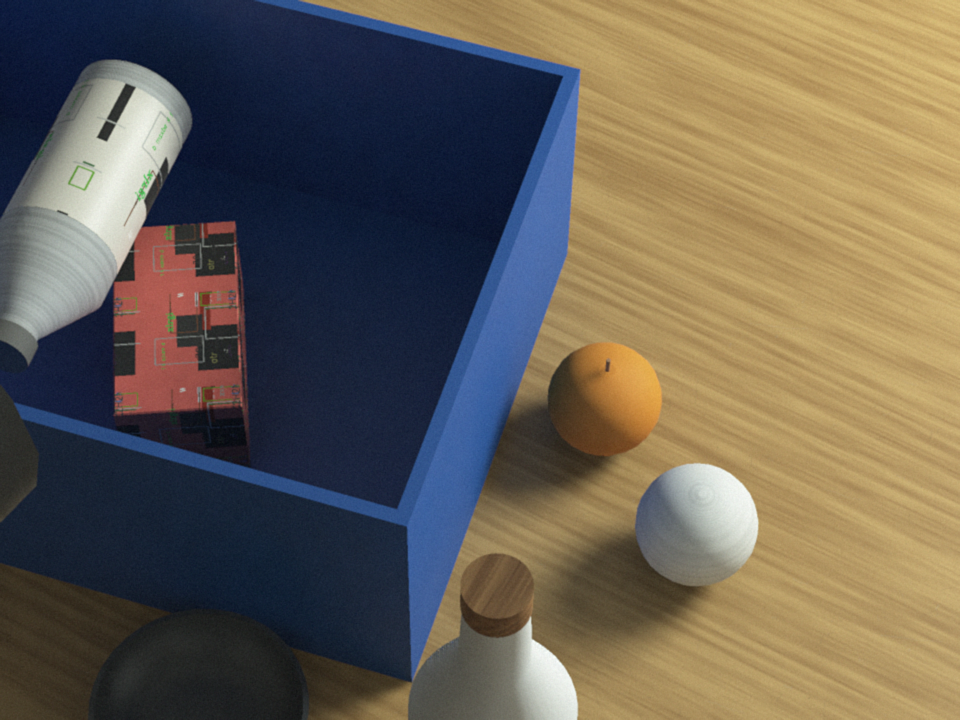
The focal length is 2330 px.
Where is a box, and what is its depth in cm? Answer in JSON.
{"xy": [182, 341], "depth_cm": 129.1}
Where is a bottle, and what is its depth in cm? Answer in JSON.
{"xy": [84, 201], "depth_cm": 126.2}
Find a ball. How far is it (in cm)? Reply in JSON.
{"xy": [696, 524], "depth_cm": 123.8}
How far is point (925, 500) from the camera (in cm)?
132.0
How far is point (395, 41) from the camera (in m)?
1.288
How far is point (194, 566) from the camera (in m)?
1.219
